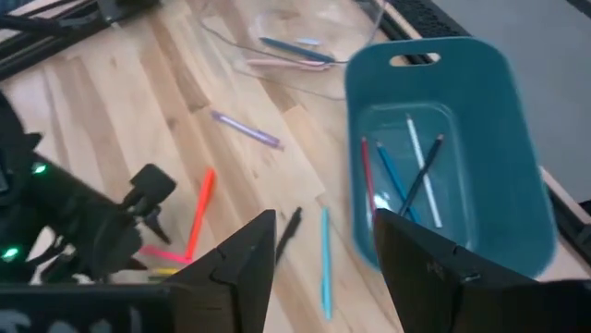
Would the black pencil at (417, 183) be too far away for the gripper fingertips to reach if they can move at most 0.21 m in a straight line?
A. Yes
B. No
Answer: A.
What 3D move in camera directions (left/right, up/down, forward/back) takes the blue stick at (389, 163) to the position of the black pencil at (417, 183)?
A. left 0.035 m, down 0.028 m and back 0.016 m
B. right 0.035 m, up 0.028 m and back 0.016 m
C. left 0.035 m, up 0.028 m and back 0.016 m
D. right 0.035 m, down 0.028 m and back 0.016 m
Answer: D.
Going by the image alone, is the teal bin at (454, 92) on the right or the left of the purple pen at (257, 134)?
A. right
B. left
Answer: A.
